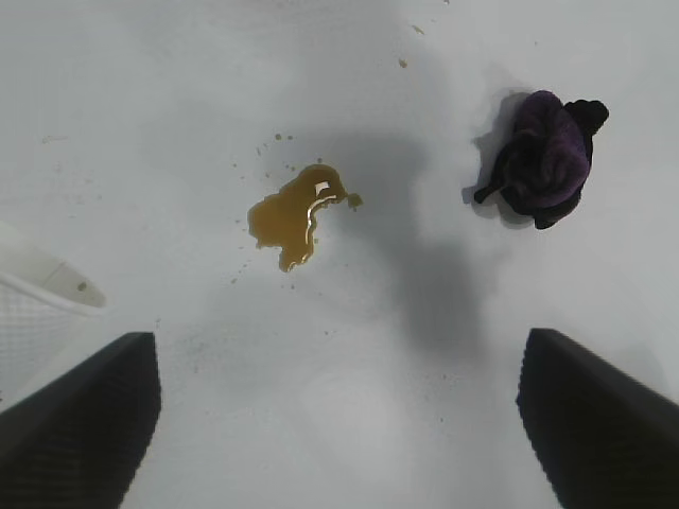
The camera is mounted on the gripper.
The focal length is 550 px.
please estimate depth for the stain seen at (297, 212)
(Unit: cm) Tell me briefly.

Measured from the camera, the stain seen at (297, 212) is 32.7 centimeters away.

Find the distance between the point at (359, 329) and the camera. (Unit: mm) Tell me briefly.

The point at (359, 329) has a depth from the camera of 350 millimeters.

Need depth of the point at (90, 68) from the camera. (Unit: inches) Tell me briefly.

From the lens, the point at (90, 68) is about 10.5 inches away.

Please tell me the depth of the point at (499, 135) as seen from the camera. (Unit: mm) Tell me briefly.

Seen from the camera, the point at (499, 135) lies at a depth of 419 millimeters.

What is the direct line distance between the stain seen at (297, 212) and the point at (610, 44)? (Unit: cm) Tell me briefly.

Between the stain seen at (297, 212) and the point at (610, 44), the distance is 35.1 centimeters.

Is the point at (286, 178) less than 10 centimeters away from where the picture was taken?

No.

